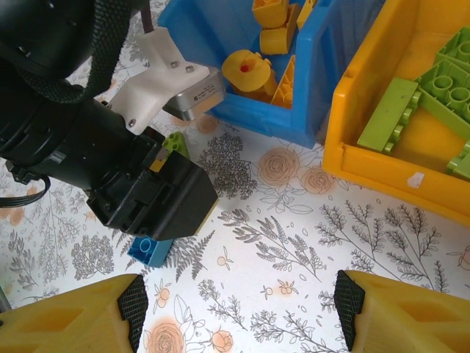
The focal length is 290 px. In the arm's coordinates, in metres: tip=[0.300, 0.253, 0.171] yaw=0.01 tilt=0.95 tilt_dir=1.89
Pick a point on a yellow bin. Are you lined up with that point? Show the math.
Yellow bin: at (410, 29)
Spot straight below the gripper: (318, 301)
Error right in the image ≈ 0.114 m
Error up in the image ≈ 0.214 m
Image right, in the arm's axes = (cos(yaw), sin(yaw)) = (cos(0.01), sin(0.01)) = (1.000, 0.010)
Image up, in the arm's axes = (-sin(yaw), cos(yaw)) = (-0.010, 1.000)
Move = error right * image right + error up * image up = 0.114 * (1.000, 0.010) + 0.214 * (-0.010, 1.000) = (0.112, 0.215) m
Goal = tip + move = (0.300, 0.253) + (0.112, 0.215) = (0.412, 0.468) m
Length of the move = sqrt(0.112^2 + 0.215^2) = 0.242 m
Lined up (within 0.02 m)? 0.242 >= 0.02, so no
